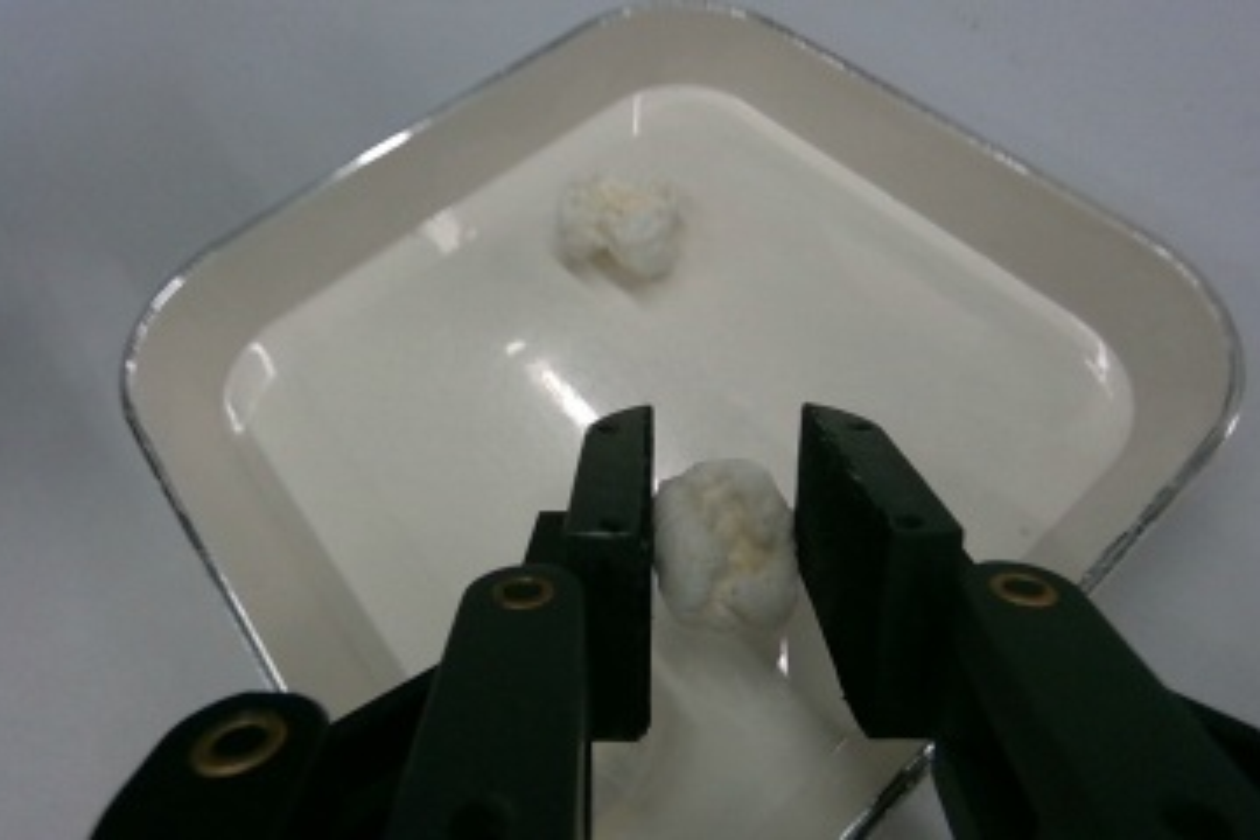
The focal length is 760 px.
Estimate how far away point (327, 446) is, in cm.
14.2
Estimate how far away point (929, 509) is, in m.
0.073
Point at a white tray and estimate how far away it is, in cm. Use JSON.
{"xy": [379, 362], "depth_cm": 15.1}
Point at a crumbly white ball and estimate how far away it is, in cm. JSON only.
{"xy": [722, 519], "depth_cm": 8.8}
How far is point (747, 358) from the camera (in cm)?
14.3
